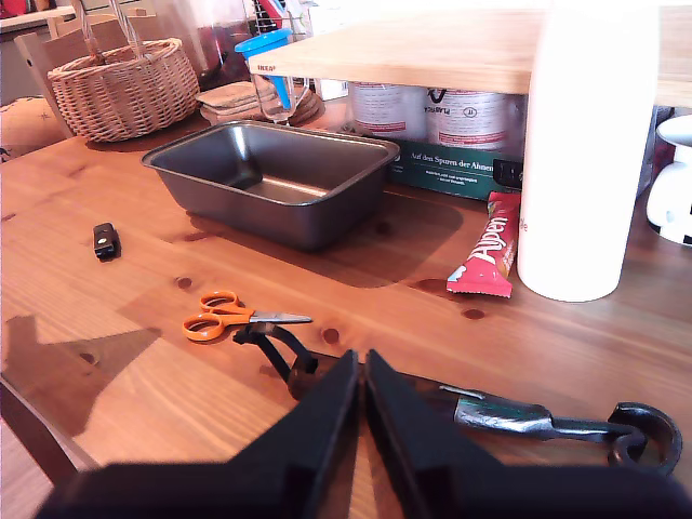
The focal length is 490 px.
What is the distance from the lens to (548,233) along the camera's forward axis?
338 mm

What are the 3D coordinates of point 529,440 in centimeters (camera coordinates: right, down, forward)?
(9.6, 9.8, 26.8)

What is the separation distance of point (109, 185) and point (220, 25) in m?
0.505

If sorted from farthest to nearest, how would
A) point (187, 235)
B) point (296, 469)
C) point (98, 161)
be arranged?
point (98, 161), point (187, 235), point (296, 469)

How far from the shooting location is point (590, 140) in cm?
29.2

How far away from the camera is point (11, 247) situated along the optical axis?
0.553 metres

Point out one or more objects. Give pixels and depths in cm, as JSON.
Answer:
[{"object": "scissors", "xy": [222, 316], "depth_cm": 38.5}]

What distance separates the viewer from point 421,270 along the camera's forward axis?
1.357 feet

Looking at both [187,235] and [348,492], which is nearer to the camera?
[348,492]

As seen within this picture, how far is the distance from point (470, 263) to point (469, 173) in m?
0.146

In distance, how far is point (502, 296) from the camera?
36.7 centimetres

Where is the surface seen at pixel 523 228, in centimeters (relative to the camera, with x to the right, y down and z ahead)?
(12.6, -2.3, 36.2)

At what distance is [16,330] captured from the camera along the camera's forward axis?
41.6cm

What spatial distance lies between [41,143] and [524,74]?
105.9 cm

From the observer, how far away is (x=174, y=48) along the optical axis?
85.0 centimetres

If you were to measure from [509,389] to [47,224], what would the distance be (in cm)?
55.9

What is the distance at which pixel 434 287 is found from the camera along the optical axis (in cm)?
39.3

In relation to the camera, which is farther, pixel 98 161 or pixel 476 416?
pixel 98 161
